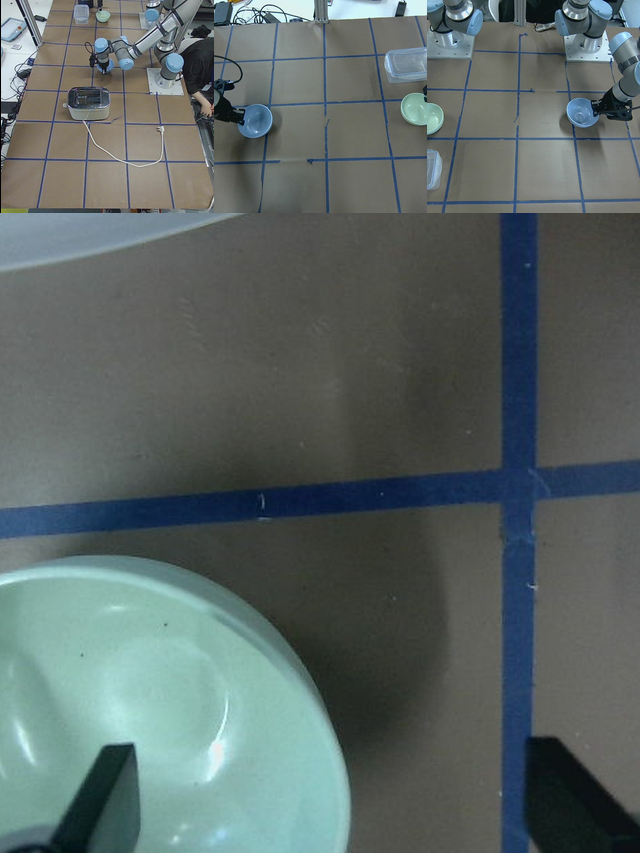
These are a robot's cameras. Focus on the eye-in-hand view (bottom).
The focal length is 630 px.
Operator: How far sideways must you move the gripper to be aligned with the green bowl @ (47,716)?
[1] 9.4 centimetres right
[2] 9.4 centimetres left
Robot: [2]
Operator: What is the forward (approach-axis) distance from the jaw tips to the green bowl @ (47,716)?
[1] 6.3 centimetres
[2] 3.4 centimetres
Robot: [1]
